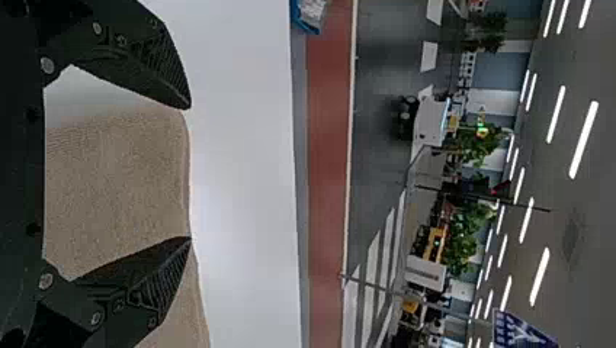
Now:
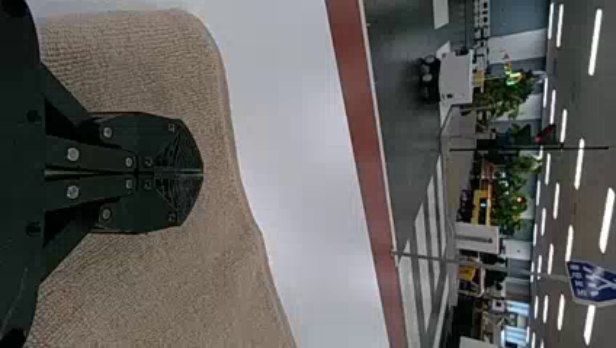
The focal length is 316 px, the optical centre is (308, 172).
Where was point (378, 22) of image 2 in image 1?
[367, 56]
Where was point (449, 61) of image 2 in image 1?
[426, 105]
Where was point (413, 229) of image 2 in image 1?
[365, 256]
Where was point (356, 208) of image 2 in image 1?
[289, 236]
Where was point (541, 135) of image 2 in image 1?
[497, 188]
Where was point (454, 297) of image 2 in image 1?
[394, 327]
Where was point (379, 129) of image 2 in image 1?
[350, 156]
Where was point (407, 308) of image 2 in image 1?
[346, 330]
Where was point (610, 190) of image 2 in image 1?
[547, 249]
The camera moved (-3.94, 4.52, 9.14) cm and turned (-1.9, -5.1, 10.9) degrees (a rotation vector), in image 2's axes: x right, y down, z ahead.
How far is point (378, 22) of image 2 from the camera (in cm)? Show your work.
In image 1: (367, 56)
Lens distortion: small
Without the rotation = (367, 56) rotated by (1.9, 5.1, -10.9) degrees = (373, 30)
Parallax in y = 30 - 22 = 8 px, too small to triangulate
Depth by eye ≈ 307.7 cm
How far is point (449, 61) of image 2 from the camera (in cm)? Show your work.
In image 1: (426, 105)
Lens distortion: small
Without the rotation = (426, 105) rotated by (1.9, 5.1, -10.9) degrees = (444, 66)
Parallax in x = 444 - 449 = -5 px, too small to triangulate
Depth by eye ≈ 461.9 cm
